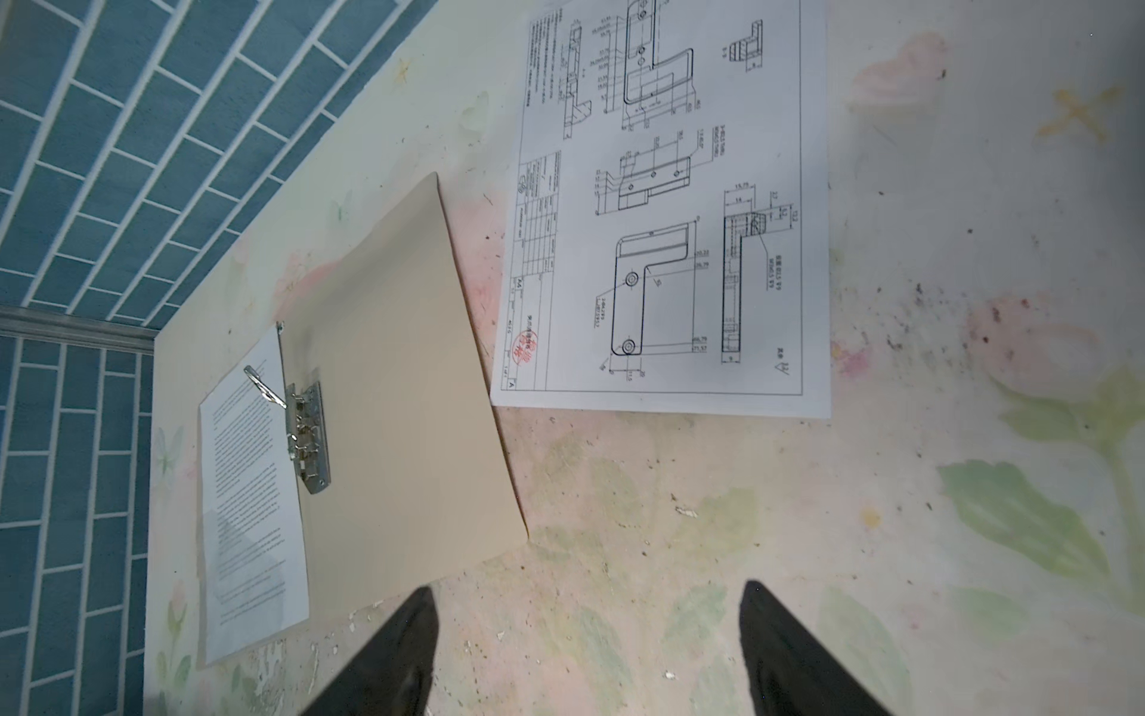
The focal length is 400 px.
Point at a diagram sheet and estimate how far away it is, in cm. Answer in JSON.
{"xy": [665, 289], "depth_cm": 23.9}
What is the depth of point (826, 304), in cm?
19.7
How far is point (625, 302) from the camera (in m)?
0.252
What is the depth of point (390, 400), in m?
0.348
